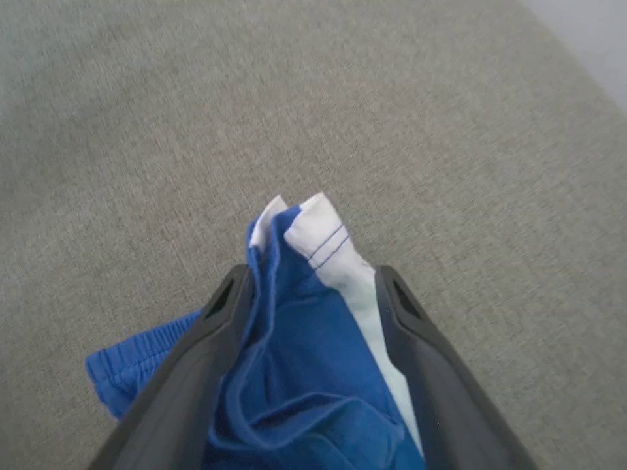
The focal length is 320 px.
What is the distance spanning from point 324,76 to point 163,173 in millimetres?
120

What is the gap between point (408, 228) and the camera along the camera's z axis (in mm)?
182

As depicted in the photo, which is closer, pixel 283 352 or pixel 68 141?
pixel 283 352

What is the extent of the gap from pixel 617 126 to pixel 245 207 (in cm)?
27.5

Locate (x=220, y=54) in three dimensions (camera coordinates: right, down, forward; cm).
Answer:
(-6.2, -12.1, 21.3)

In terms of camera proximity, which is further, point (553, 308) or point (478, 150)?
point (478, 150)

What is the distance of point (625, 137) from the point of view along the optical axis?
0.225m

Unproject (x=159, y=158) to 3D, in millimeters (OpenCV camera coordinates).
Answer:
(-92, -45, 192)

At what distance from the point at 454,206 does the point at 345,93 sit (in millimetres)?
100

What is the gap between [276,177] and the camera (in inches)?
7.37

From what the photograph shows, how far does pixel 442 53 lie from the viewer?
0.229 metres

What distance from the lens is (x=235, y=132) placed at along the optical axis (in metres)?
0.196

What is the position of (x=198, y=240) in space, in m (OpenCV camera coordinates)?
(-0.063, 0.003, 0.178)

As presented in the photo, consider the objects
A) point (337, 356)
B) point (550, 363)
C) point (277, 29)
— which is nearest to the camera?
point (337, 356)

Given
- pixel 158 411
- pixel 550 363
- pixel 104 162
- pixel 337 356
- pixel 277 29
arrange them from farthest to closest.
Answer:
pixel 277 29, pixel 104 162, pixel 550 363, pixel 337 356, pixel 158 411

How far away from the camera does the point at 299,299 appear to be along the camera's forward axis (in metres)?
0.148

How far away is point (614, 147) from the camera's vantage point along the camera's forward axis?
22.0 centimetres

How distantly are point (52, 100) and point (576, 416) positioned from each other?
1.188 feet

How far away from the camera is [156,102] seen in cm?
20.3

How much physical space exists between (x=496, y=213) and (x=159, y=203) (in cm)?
19.7

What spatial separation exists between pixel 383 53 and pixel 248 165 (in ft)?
0.415

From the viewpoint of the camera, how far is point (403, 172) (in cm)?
19.3

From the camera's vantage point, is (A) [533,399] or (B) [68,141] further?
(B) [68,141]
